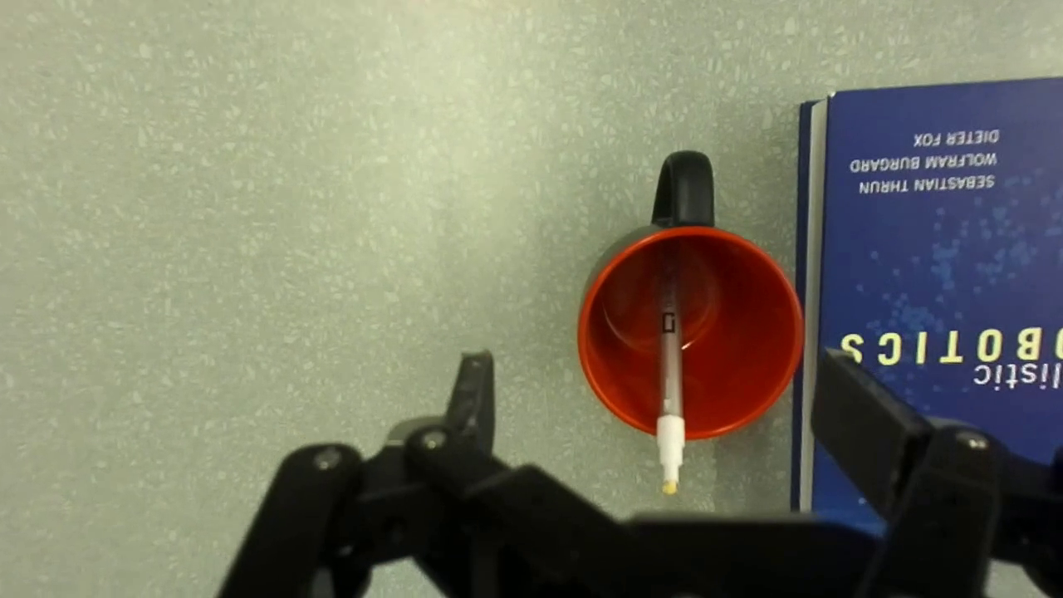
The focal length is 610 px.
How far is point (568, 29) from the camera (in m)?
0.302
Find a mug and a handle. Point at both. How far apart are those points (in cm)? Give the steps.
Mug: pixel (740, 306), depth ≈ 28.1 cm
Handle: pixel (684, 204), depth ≈ 24.4 cm
Gap across the image ≈ 5.4 cm
Depth gap = 28.1 - 24.4 = 3.7 cm
Straight-line distance = sqrt(gap across the image^2 + depth gap^2) = sqrt(5.4^2 + 3.7^2) = 6.5 cm
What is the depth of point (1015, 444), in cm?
29.5
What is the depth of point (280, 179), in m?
0.325
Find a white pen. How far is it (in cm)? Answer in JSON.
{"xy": [669, 422], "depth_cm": 24.2}
